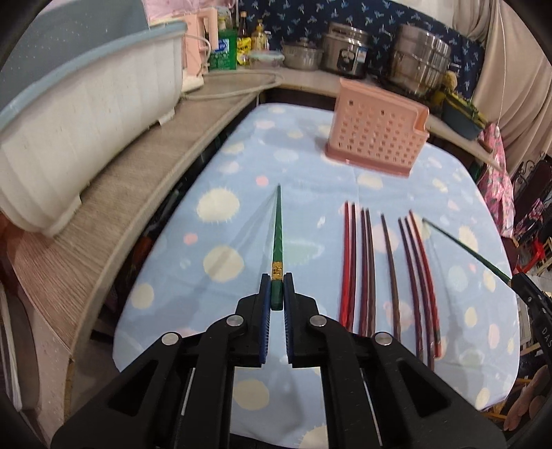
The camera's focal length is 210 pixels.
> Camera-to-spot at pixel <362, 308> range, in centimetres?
Estimated at 21.4 cm.
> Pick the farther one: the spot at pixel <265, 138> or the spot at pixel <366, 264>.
The spot at pixel <265, 138> is deeper.
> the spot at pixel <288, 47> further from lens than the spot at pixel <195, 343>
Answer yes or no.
Yes
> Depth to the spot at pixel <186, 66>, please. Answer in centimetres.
42.8 cm from the camera.
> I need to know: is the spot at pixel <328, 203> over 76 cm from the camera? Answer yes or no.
No
